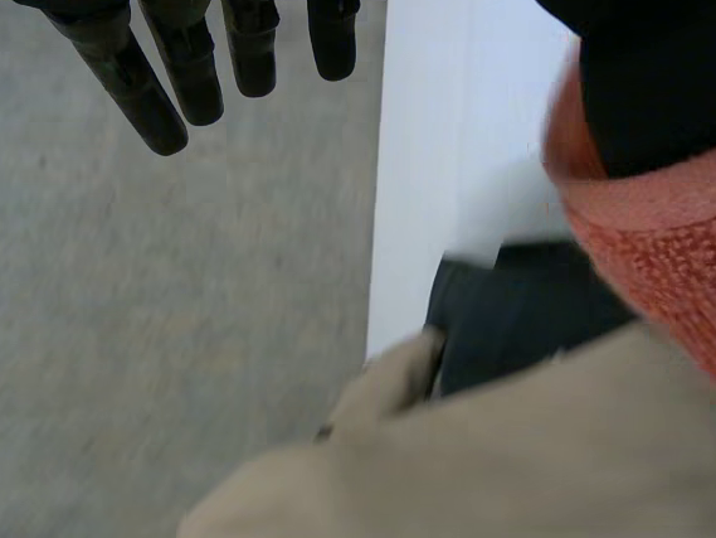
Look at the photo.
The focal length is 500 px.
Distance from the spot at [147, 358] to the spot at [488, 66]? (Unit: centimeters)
38.5
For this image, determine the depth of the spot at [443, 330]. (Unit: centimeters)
30.0
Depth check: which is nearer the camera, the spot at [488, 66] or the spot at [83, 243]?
spot at [488, 66]
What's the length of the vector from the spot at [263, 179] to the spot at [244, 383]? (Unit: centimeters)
20.6
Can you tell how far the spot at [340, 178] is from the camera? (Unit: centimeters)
52.6
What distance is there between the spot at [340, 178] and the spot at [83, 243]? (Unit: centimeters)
25.6
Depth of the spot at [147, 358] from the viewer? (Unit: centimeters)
46.1
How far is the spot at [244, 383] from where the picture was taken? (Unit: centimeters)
49.3
